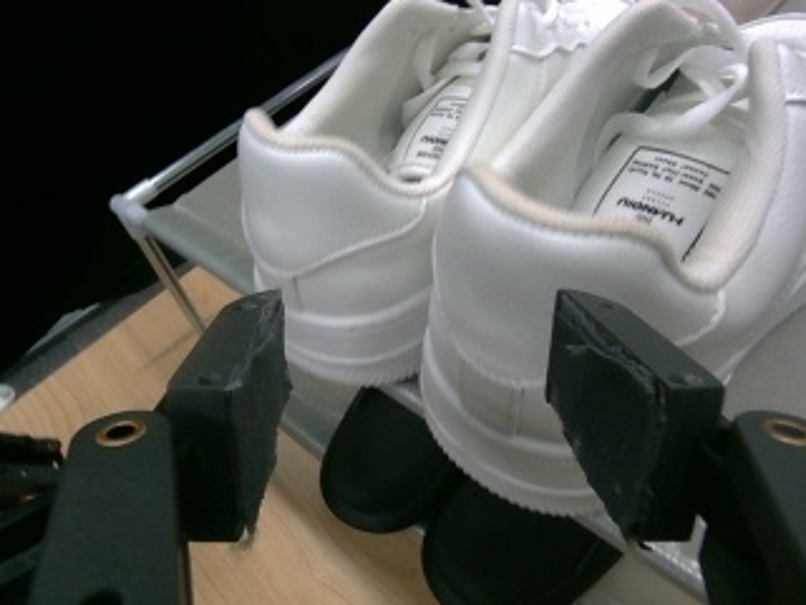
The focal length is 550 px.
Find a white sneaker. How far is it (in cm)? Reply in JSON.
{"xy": [744, 202], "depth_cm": 15.2}
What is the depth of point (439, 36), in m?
0.236
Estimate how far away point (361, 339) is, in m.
0.191
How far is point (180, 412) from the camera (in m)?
0.070
